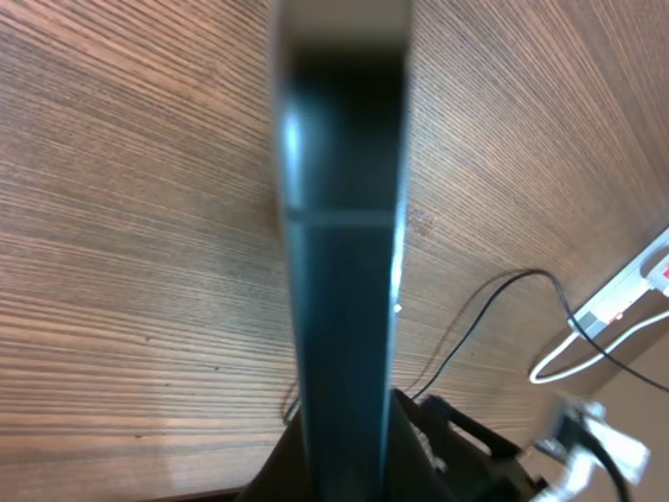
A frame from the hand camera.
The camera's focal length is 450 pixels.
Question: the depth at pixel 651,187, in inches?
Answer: 17.0 inches

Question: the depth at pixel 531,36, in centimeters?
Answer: 25.4 centimeters

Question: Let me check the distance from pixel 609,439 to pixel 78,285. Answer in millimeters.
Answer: 297 millimeters

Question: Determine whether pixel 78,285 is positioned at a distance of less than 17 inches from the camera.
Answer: yep

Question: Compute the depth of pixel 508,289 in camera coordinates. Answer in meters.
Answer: 0.437 meters

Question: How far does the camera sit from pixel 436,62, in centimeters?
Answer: 24.0 centimeters

